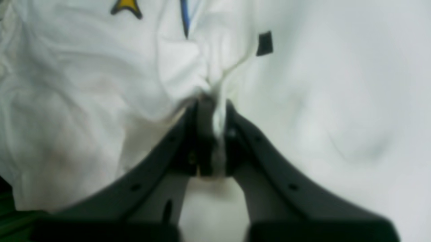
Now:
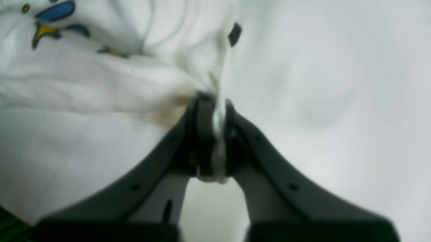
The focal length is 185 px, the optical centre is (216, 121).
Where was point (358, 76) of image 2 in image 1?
out of view
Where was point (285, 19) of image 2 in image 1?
out of view
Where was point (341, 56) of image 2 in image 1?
out of view
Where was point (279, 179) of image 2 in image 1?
on the gripper
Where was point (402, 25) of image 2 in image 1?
out of view
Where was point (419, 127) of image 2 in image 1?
out of view
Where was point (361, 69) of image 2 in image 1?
out of view
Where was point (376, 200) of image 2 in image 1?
out of view
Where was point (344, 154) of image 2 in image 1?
out of view
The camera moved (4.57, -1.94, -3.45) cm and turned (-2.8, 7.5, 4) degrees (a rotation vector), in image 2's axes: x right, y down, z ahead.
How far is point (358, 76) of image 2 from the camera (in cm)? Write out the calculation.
Same point in image 1: out of view, so can't triangulate
Estimated depth ≈ 18.7 cm
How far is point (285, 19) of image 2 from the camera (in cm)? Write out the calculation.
Same point in image 1: out of view, so can't triangulate
Estimated depth ≈ 18.3 cm
